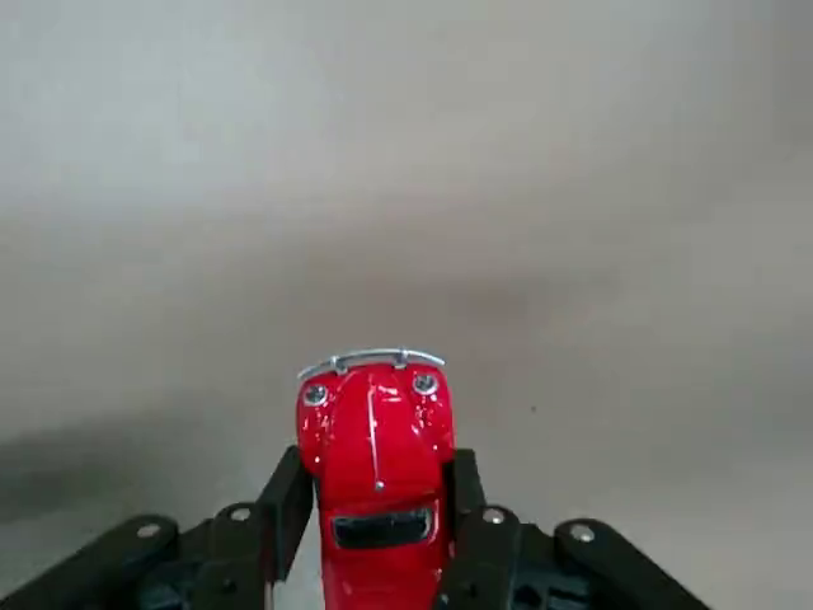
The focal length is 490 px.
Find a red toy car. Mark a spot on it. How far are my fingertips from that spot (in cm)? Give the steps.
Where the fingertips would meet: at (382, 472), depth ≈ 15.6 cm
Red toy car: at (374, 407), depth ≈ 13.6 cm
Ahead = object depth - fingertip depth = 13.6 - 15.6 = -2.0 cm
Right of the fingertips ≈ -0.1 cm
Down from the fingertips ≈ -2.4 cm
Straight-line distance = √(ahead² + right² + down²) = √((-2.0)² + (-0.1)² + (-2.4)²) = 3.1 cm
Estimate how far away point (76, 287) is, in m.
0.278
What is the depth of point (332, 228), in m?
0.288
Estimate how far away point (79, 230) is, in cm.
27.0
